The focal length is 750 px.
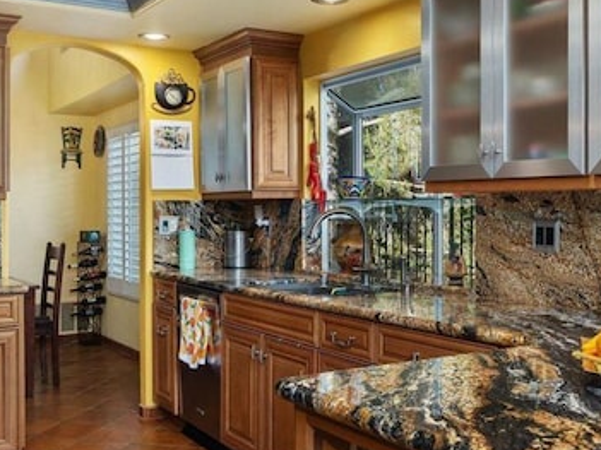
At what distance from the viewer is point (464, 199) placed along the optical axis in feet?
10.9

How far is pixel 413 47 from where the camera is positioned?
3548 millimetres

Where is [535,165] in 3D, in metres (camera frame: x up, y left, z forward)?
(0.19, -0.75, 2.38)

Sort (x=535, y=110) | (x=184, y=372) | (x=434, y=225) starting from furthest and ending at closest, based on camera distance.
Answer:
(x=184, y=372) > (x=434, y=225) > (x=535, y=110)

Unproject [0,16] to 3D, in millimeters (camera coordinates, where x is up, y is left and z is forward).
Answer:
(1114, 1596, 4033)

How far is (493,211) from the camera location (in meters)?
3.09

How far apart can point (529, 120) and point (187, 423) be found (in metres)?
2.86

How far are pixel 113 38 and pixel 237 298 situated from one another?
75.1 inches

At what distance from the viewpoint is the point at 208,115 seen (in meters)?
4.87

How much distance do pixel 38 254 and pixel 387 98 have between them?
4.60 meters

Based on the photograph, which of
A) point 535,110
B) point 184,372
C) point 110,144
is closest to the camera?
point 535,110

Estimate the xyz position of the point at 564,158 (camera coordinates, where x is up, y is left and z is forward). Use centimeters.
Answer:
(21, -81, 228)

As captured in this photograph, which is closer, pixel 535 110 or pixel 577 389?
pixel 577 389

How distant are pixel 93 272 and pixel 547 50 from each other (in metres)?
5.84

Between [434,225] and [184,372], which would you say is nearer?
[434,225]

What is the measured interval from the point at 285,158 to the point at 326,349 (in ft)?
5.53

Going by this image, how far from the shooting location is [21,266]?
287 inches

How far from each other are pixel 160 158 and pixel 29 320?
138 centimetres

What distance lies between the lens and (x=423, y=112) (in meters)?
2.84

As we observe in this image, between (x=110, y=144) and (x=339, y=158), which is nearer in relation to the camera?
(x=339, y=158)

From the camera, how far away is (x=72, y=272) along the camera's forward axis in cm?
750

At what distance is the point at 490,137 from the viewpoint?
2535 millimetres

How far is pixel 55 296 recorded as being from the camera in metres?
5.58
